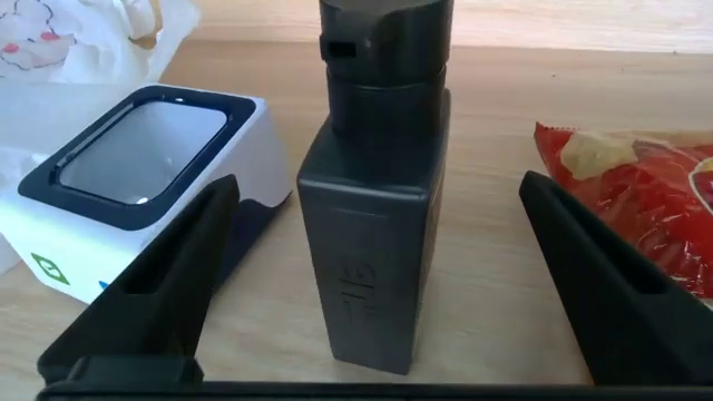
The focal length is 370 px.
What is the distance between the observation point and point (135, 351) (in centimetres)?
6.3

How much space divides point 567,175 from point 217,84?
0.325 meters

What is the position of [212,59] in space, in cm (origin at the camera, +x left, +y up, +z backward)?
(16.8, 16.5, -42.4)

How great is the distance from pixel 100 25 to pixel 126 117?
193mm

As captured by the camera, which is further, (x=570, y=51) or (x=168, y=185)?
(x=570, y=51)

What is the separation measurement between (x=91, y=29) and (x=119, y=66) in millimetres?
62

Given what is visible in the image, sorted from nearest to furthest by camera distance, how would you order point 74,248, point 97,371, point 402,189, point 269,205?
point 97,371 < point 402,189 < point 74,248 < point 269,205

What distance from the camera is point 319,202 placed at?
9.1 cm

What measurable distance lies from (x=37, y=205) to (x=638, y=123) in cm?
39.8

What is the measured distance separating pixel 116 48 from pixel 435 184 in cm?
33.5

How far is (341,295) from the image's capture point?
118 millimetres

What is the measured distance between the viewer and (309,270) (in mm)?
195

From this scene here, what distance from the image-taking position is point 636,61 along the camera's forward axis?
35.5 centimetres

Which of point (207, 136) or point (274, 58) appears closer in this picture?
point (207, 136)

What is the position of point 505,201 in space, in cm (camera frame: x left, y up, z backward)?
(-9.5, 0.0, -23.2)

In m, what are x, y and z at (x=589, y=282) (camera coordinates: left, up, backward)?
(-0.055, -0.019, -0.086)

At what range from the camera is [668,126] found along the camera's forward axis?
0.289 meters

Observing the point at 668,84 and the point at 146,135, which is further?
the point at 668,84

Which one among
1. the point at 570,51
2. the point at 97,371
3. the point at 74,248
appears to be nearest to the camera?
the point at 97,371

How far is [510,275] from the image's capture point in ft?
0.622

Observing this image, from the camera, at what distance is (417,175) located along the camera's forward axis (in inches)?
3.39

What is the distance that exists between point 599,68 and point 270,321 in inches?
14.92

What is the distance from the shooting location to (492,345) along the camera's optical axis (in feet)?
0.531
